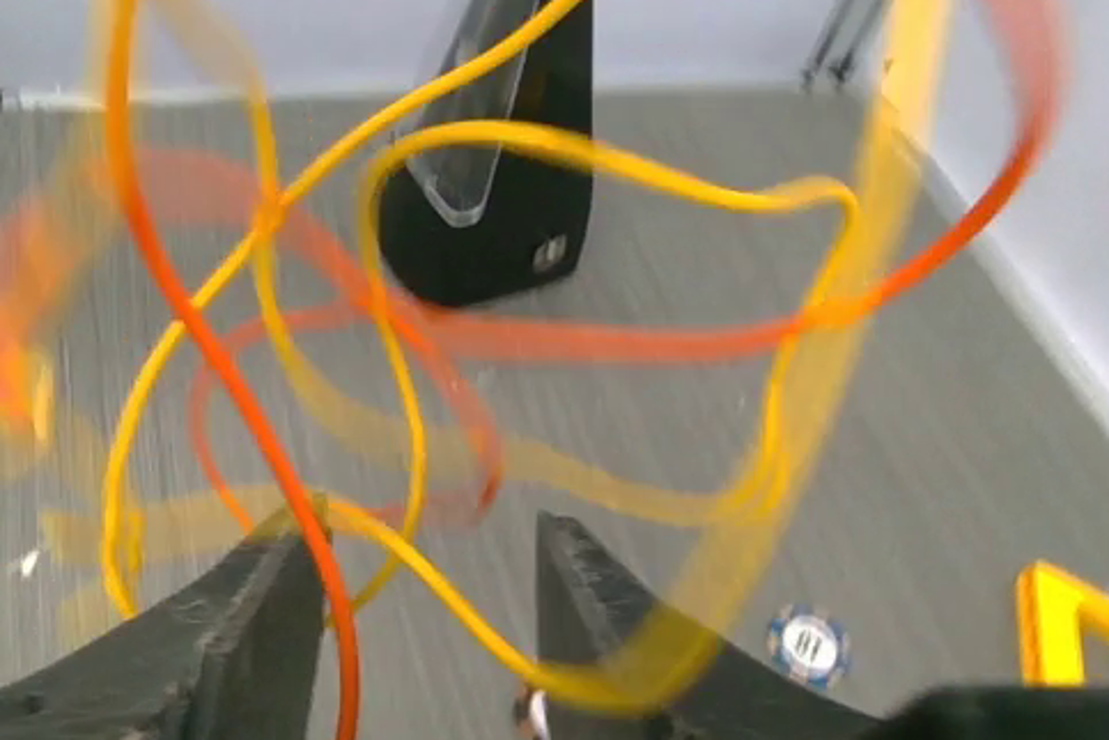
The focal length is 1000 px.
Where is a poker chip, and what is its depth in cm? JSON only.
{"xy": [802, 635], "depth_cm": 47.4}
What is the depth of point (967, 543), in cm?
52.3
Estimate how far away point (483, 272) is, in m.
0.552
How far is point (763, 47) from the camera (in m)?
0.810
